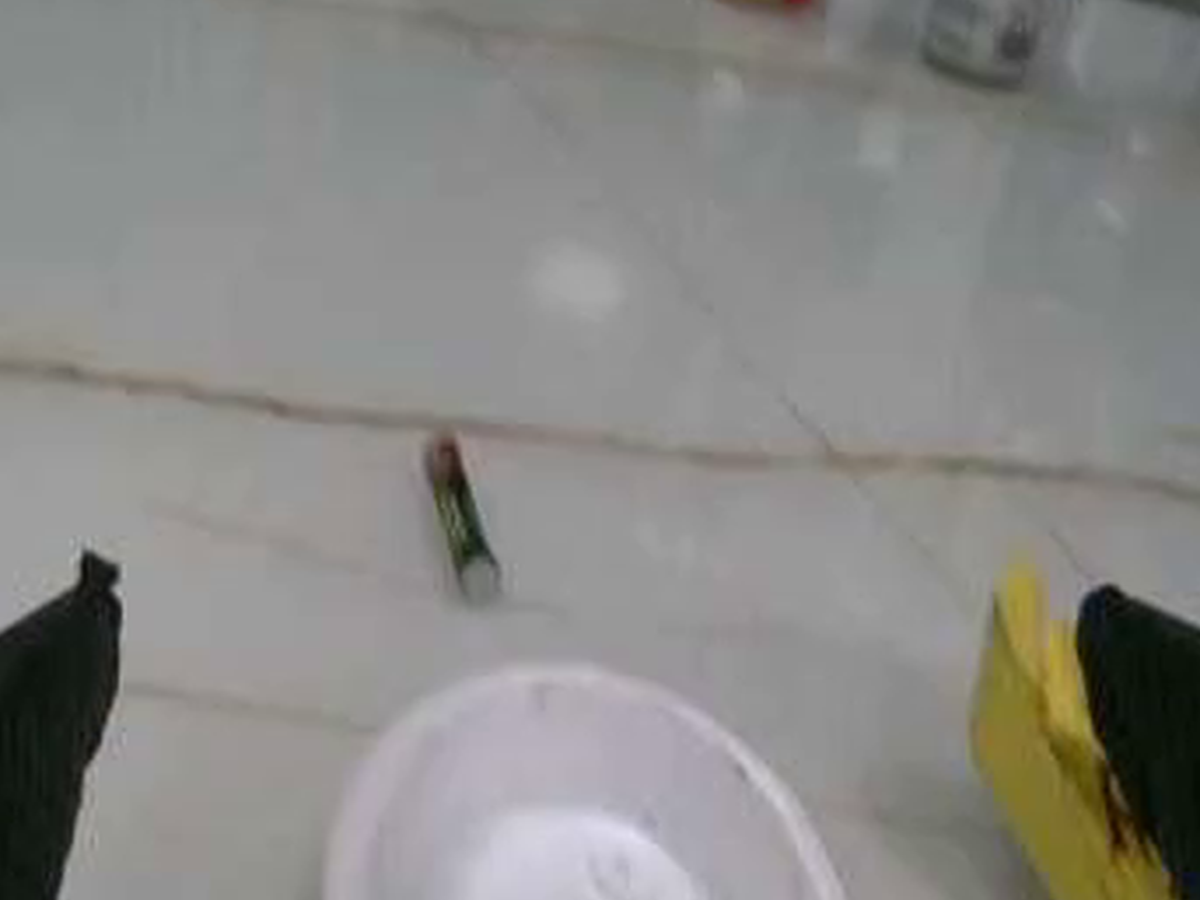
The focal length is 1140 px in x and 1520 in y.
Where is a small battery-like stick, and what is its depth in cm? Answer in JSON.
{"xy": [477, 572], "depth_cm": 26.5}
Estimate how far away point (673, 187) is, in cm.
42.5
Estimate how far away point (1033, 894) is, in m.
0.22
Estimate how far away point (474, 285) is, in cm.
36.6
